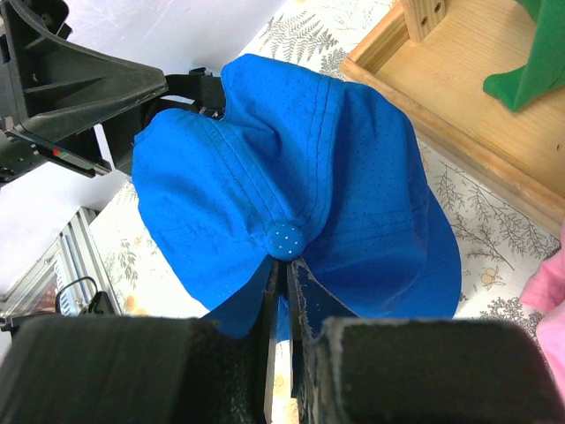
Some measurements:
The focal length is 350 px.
The point at 415,40 sits deeper in the scene than the point at 0,150, by 207 millimeters.
The distance between the lens and the point at 347,25 is 510 millimeters.
The depth of the point at 341,194 is 159 millimeters.
The z-distance from the camera to the point at 352,79 is 422 millimeters.
